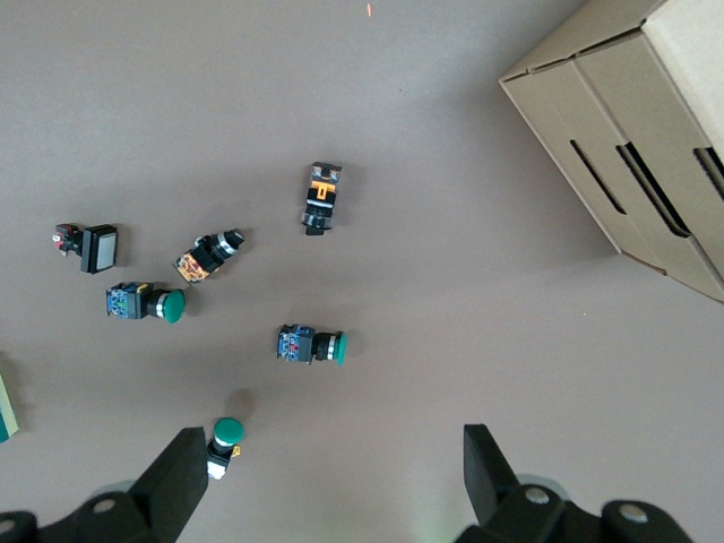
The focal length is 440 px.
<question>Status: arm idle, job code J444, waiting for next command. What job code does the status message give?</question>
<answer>The job code is J444.</answer>
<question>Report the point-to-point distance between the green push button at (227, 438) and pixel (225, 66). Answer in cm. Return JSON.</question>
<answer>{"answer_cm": 43.3}</answer>
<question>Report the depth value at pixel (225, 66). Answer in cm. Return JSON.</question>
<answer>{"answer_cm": 44.2}</answer>
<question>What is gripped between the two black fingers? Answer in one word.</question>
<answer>Nothing</answer>
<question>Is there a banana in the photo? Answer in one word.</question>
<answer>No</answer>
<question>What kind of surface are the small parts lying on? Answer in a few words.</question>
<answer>A plain, smooth grey surface</answer>
